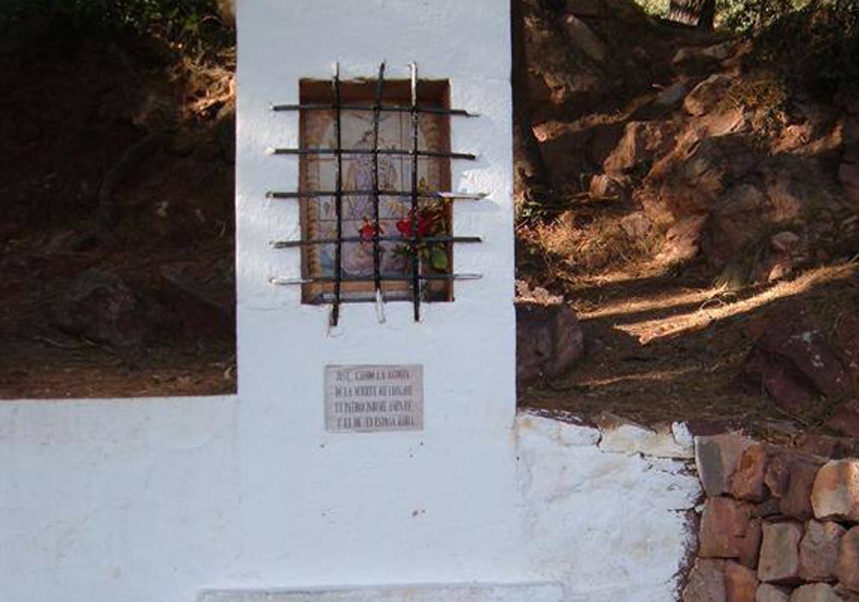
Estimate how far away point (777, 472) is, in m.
4.914
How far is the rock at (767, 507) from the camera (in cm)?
499.6
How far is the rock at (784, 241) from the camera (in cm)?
895.3
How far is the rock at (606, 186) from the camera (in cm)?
1075.0
